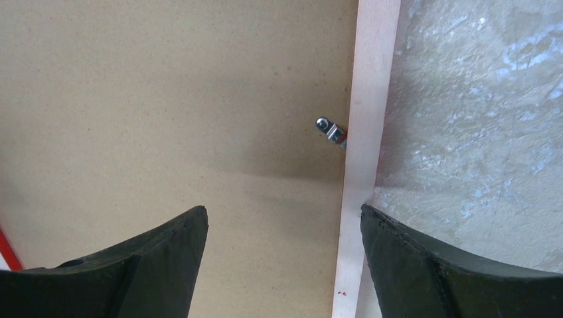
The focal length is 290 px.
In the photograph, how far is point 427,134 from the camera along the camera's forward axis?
0.146 metres

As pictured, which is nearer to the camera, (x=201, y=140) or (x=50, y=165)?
(x=201, y=140)

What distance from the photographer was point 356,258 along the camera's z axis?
0.617 feet

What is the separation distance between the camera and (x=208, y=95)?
0.166 m

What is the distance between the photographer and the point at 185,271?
4.51 inches

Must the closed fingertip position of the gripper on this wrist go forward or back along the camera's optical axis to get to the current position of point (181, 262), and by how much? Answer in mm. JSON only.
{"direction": "back", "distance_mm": 38}

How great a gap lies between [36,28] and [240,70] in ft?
0.429

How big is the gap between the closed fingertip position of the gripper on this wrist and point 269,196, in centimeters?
4.0

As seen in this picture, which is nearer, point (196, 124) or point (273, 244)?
point (196, 124)

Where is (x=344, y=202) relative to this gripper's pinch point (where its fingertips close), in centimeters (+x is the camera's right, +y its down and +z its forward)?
(3.5, -0.3, 1.9)

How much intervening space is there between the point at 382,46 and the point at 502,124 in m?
0.070

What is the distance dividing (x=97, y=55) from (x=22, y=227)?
0.702 feet

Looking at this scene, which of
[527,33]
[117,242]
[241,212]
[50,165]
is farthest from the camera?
[117,242]

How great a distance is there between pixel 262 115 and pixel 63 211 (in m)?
0.209

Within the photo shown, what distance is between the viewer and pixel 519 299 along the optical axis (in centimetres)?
4.9

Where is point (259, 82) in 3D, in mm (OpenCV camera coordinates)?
(-15, -44, 156)

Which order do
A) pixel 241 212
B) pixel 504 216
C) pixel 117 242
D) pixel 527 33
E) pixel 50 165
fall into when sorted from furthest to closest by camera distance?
pixel 117 242, pixel 50 165, pixel 241 212, pixel 504 216, pixel 527 33

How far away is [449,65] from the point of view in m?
0.131

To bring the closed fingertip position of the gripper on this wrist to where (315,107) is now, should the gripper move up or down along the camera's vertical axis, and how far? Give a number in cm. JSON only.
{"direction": "up", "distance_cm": 5.6}

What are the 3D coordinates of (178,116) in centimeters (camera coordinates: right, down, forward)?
(-6.7, -2.9, 17.7)

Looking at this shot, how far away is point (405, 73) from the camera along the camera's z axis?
0.136m

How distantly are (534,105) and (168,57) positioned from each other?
0.607 feet

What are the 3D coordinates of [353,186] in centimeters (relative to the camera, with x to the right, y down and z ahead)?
(3.7, 1.3, 16.1)

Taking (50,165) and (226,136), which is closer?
(226,136)

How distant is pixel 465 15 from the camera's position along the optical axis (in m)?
0.121

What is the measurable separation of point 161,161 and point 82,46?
82 millimetres

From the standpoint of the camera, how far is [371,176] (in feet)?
0.518
